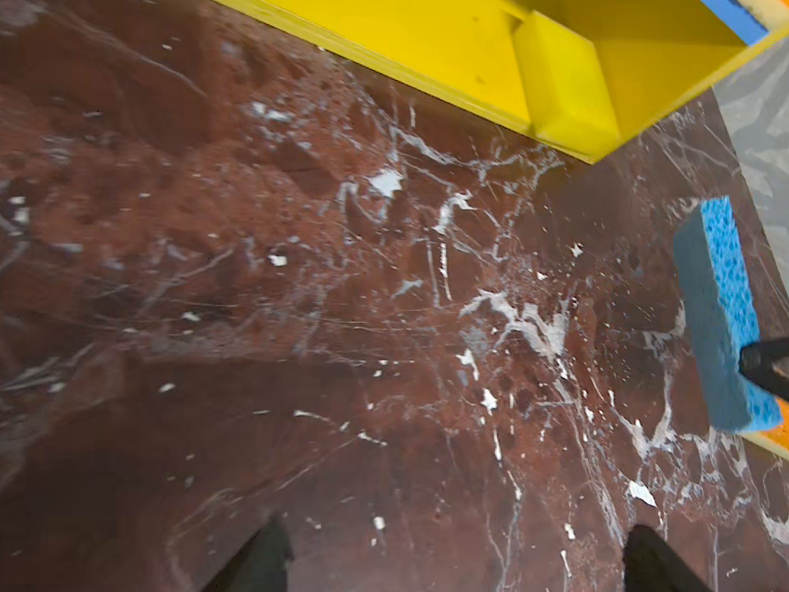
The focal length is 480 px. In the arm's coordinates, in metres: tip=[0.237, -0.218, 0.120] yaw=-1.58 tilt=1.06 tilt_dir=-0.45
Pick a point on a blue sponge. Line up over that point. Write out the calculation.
Blue sponge: pixel (715, 287)
Going straight down, the gripper lands at: (264, 545)
Offset right in the image ~ 0.197 m
Offset up in the image ~ 0.115 m
Image right, in the arm's axes = (cos(yaw), sin(yaw)) = (cos(-1.58), sin(-1.58)) = (-0.009, -1.000)
Image up, in the arm's axes = (-sin(yaw), cos(yaw)) = (1.000, -0.009)
Move = offset right * image right + offset up * image up = 0.197 * (-0.009, -1.000) + 0.115 * (1.000, -0.009) = (0.113, -0.198) m
Goal = tip + move = (0.237, -0.218) + (0.113, -0.198) = (0.350, -0.416) m
Distance to move = sqrt(0.113**2 + (-0.198)**2) = 0.228 m
Already lined up (within 0.02 m)? 0.228 >= 0.02, so no
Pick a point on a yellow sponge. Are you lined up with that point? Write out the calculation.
Yellow sponge: pixel (559, 59)
Going straight down, the gripper lands at: (264, 545)
Offset right in the image ~ 0.148 m
Offset up in the image ~ 0.288 m
Image right, in the arm's axes = (cos(yaw), sin(yaw)) = (cos(-1.58), sin(-1.58)) = (-0.009, -1.000)
Image up, in the arm's axes = (-sin(yaw), cos(yaw)) = (1.000, -0.009)
Move = offset right * image right + offset up * image up = 0.148 * (-0.009, -1.000) + 0.288 * (1.000, -0.009) = (0.287, -0.151) m
Goal = tip + move = (0.237, -0.218) + (0.287, -0.151) = (0.524, -0.369) m
Distance to move = sqrt(0.287**2 + (-0.151)**2) = 0.324 m
Lined up (within 0.02 m)? 0.324 >= 0.02, so no
